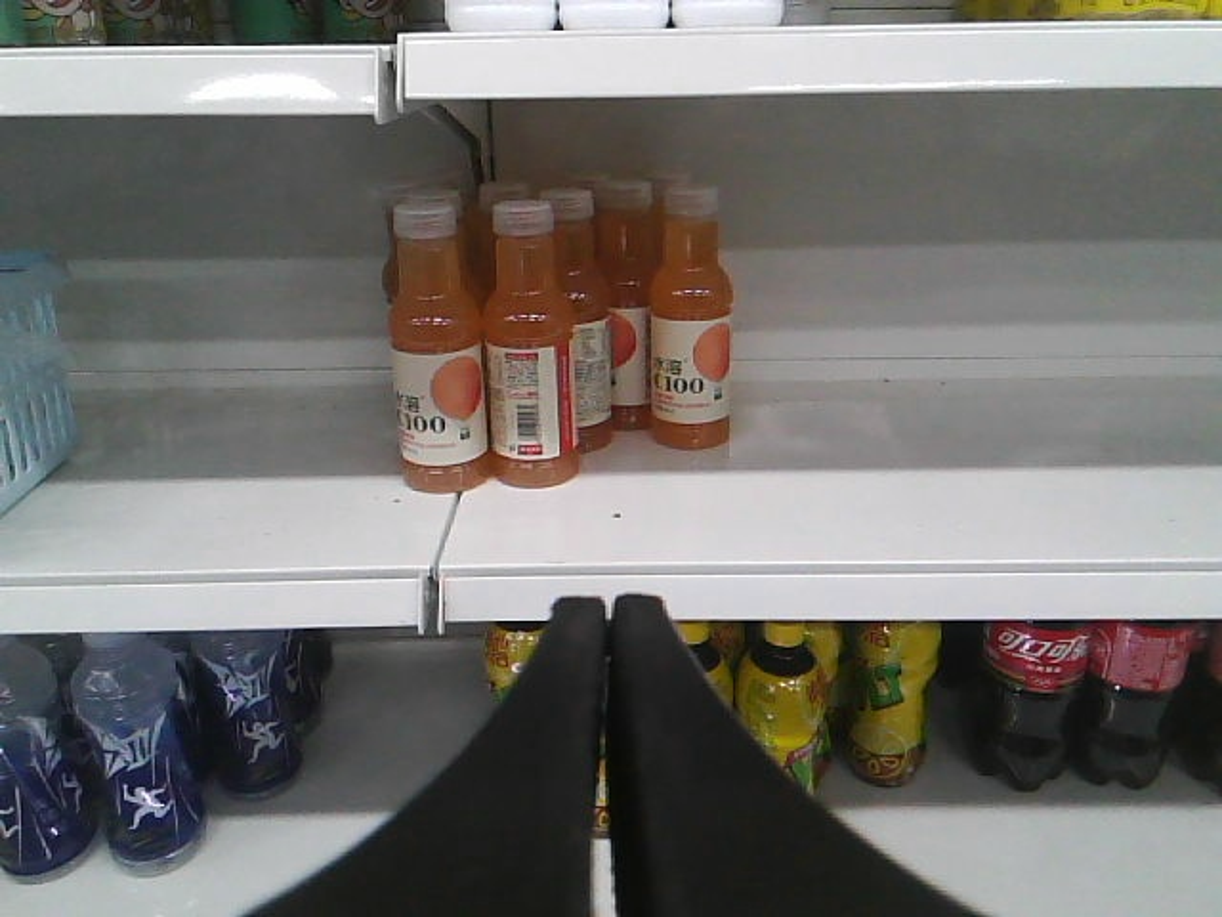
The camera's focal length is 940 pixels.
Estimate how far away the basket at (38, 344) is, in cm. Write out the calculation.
Actual size ≈ 16.3 cm
Edge pixels: (38, 255), (38, 482)
Size in the image = 482 − 255 = 227 px
Distance = focal length × actual size ÷ size in the image = 940 × 16.3 ÷ 227 = 67.5 cm
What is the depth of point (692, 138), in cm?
82.0
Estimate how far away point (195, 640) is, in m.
0.747
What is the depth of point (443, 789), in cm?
7.5
